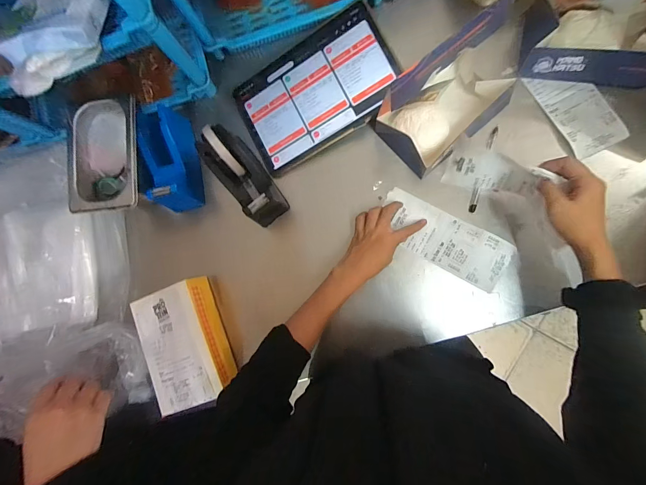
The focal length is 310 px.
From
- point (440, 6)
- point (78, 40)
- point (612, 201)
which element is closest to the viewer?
point (78, 40)

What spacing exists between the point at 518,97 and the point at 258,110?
0.407 meters

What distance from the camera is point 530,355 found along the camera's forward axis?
1.185 metres

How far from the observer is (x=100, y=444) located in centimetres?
38.5

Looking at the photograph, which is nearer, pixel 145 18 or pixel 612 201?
pixel 145 18

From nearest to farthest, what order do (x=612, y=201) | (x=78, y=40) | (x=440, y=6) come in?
(x=78, y=40), (x=612, y=201), (x=440, y=6)

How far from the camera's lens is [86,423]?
375 millimetres

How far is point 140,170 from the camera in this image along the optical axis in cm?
47.5

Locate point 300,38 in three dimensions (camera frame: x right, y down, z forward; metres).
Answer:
(-0.036, -0.328, 0.503)

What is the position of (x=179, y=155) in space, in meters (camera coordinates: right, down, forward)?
(-0.230, -0.139, 0.499)

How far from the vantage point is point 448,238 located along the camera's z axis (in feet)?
1.555

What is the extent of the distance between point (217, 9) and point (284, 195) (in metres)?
0.344

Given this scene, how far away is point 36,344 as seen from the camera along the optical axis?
0.487 metres

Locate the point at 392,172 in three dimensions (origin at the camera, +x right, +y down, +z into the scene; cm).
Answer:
(11.1, -11.2, 50.1)

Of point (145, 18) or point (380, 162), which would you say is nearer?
point (145, 18)

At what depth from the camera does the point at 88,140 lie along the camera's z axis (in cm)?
48.4

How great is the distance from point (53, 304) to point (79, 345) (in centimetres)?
7.7

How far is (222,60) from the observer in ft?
1.750

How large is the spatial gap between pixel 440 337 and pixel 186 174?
477 millimetres

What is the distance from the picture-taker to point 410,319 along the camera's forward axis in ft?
1.560

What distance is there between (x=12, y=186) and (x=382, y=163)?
24.87 inches

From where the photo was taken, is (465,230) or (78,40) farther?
(465,230)

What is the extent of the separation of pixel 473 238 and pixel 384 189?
15.2 centimetres
